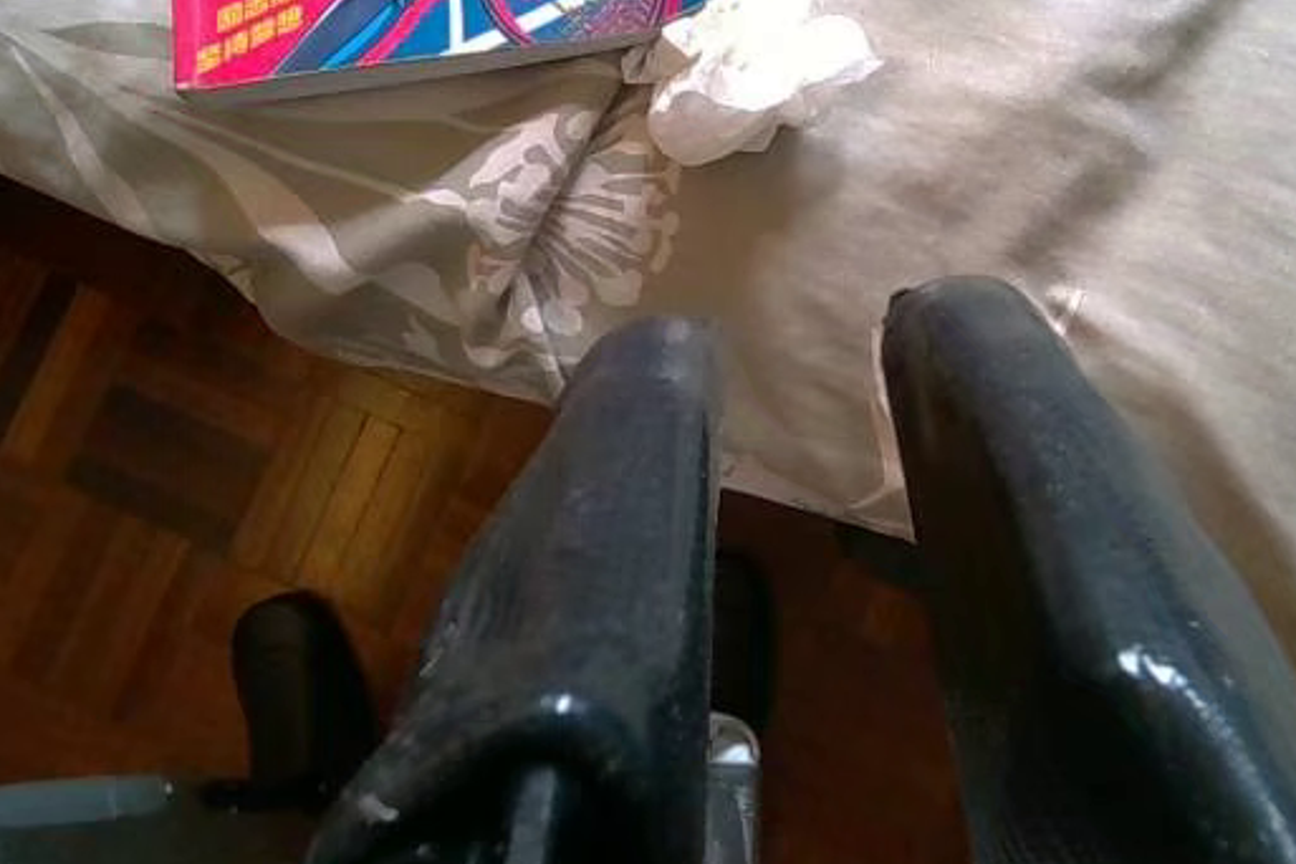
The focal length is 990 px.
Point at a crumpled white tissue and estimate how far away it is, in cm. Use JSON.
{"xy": [746, 66], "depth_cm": 19.9}
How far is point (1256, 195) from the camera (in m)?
0.199
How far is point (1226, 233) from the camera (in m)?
0.199
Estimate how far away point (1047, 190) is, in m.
0.206
